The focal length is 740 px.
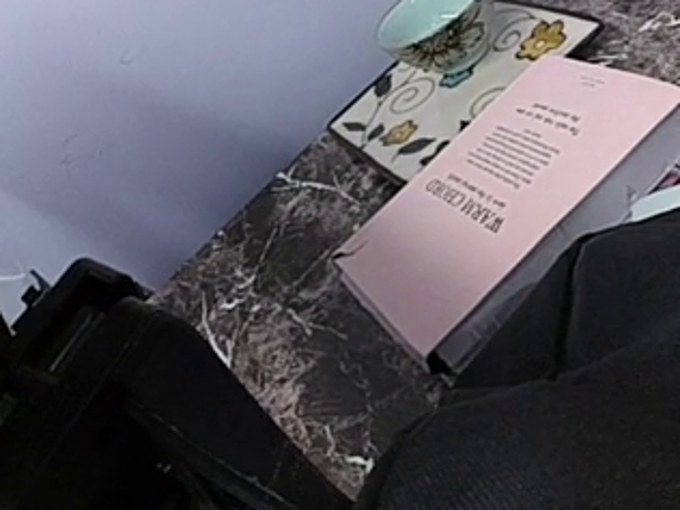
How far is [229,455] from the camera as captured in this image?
0.131 m

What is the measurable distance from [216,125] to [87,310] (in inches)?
24.67

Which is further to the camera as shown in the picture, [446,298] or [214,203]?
[214,203]

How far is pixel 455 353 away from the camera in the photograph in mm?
392

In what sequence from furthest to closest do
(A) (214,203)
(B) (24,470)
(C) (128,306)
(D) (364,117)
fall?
(A) (214,203)
(D) (364,117)
(C) (128,306)
(B) (24,470)

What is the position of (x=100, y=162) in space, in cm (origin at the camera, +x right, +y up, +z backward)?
(-24.4, 9.0, -71.9)

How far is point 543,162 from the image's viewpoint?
1.405ft

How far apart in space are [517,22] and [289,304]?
0.323 meters

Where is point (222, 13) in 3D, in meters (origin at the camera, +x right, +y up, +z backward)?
(-0.122, 0.243, -0.718)

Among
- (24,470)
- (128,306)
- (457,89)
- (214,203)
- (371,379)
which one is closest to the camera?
(24,470)

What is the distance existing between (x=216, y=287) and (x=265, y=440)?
54.3 cm

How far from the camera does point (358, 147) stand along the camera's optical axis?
65.2 centimetres

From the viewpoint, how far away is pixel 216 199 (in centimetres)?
78.0

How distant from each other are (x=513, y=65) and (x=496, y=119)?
0.127 m

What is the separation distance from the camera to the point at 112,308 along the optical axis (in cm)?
14.8

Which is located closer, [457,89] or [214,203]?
[457,89]

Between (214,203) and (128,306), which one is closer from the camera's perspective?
(128,306)

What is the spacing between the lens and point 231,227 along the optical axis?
737 mm

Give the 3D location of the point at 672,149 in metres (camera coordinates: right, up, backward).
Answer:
(0.197, 0.060, -0.404)

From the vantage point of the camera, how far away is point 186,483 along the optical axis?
0.459 ft

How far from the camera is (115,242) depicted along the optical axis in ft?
2.472

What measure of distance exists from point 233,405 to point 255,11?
0.659 meters

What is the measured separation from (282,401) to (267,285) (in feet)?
0.456
